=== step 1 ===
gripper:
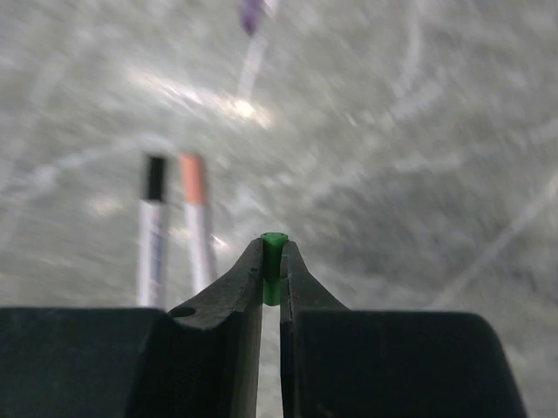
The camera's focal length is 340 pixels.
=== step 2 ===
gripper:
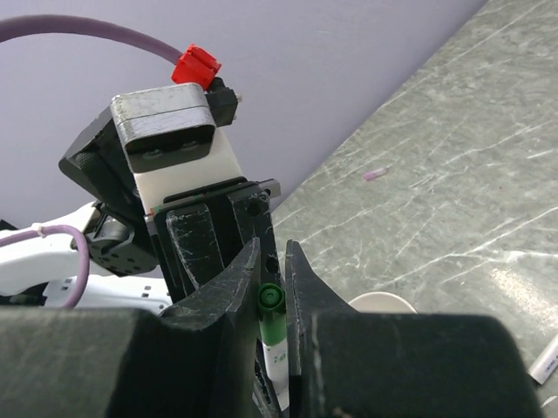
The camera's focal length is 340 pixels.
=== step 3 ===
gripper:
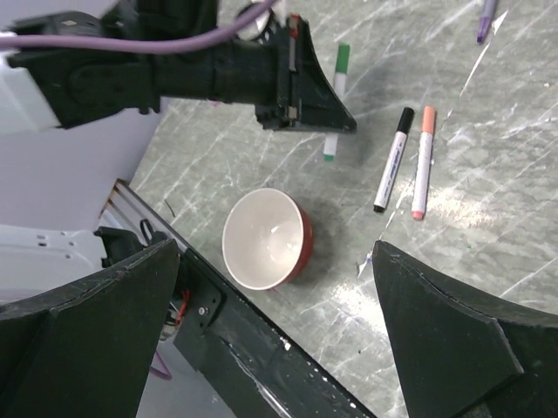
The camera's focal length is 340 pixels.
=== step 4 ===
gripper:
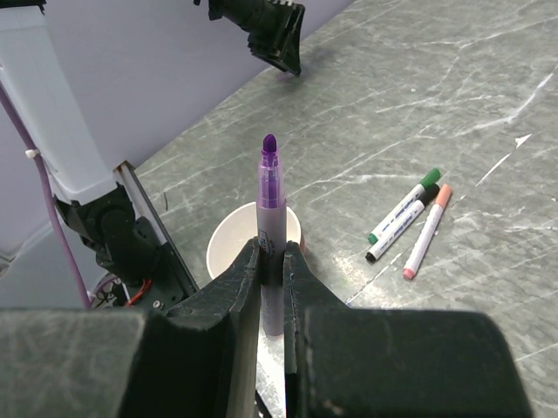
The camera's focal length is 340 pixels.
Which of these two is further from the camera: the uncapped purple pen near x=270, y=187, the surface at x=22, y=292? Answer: the surface at x=22, y=292
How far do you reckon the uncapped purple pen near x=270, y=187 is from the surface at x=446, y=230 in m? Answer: 0.317 m
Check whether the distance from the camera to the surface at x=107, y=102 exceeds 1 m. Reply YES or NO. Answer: NO
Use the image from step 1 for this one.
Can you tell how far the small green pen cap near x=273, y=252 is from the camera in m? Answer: 0.132 m
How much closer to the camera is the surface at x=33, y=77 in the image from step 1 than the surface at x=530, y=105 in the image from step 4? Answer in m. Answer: 0.209 m
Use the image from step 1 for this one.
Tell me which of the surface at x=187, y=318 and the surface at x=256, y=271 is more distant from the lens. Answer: the surface at x=256, y=271
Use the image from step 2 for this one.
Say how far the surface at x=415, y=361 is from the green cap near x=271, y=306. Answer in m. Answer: 0.096 m
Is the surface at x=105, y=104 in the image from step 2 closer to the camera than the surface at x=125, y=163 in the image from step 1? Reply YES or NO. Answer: NO
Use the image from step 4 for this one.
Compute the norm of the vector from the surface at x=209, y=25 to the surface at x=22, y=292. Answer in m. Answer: 0.588 m
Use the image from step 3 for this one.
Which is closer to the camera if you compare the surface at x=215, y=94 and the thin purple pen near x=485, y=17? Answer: the surface at x=215, y=94
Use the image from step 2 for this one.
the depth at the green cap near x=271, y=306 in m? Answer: 0.123 m
